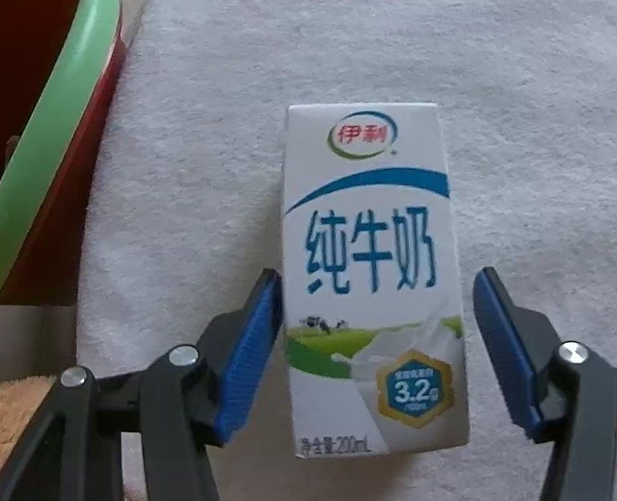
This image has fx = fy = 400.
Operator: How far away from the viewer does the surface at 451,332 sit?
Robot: Roughly 0.100 m.
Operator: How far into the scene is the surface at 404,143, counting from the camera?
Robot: 0.110 m or so.
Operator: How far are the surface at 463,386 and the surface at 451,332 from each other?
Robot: Just about 0.016 m.
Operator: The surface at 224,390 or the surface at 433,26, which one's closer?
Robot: I'd say the surface at 224,390.
